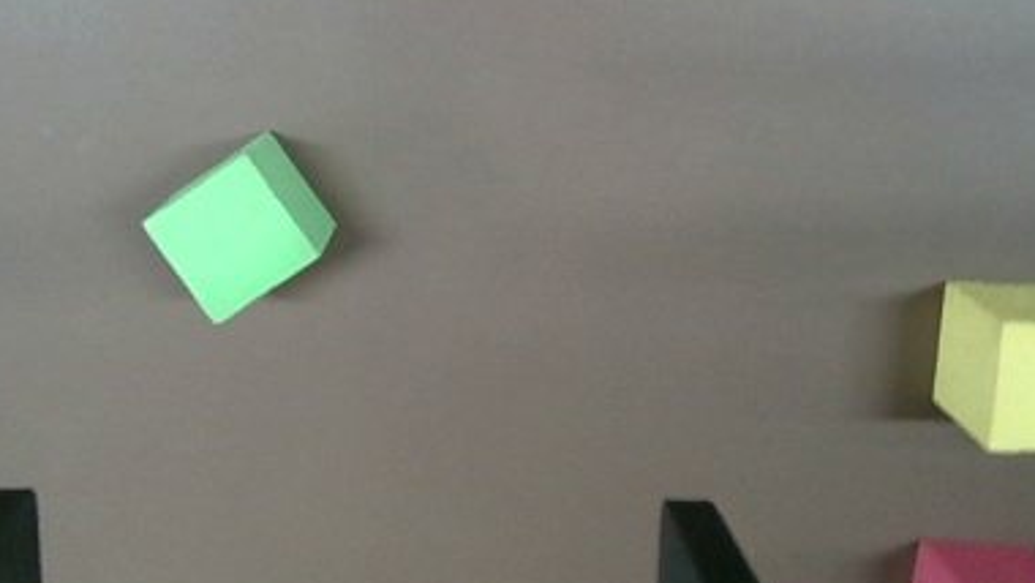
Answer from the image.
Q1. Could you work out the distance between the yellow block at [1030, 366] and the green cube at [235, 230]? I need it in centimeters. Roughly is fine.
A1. They're about 37 cm apart.

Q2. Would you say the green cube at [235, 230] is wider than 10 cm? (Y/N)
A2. N

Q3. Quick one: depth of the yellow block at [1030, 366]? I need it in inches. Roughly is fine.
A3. The camera is 19 in from the yellow block at [1030, 366].

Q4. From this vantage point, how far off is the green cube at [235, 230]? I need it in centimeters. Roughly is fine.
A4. About 49 cm.

